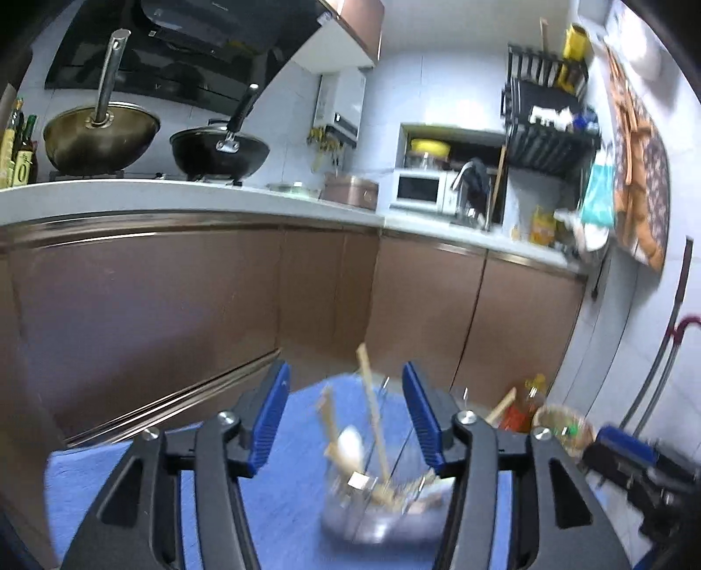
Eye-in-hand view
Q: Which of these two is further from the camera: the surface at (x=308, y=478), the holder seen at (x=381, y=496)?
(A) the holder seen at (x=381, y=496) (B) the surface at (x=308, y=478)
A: (B)
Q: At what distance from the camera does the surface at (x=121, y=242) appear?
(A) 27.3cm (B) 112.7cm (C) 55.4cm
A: (A)
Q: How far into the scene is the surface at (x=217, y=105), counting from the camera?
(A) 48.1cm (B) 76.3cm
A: (B)
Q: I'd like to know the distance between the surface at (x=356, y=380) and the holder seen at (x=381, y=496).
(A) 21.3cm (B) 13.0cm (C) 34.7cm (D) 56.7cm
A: (C)
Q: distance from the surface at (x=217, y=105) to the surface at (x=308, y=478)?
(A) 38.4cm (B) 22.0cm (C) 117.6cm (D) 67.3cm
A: (C)
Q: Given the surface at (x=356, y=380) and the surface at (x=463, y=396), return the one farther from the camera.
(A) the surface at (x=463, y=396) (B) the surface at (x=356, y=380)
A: (A)
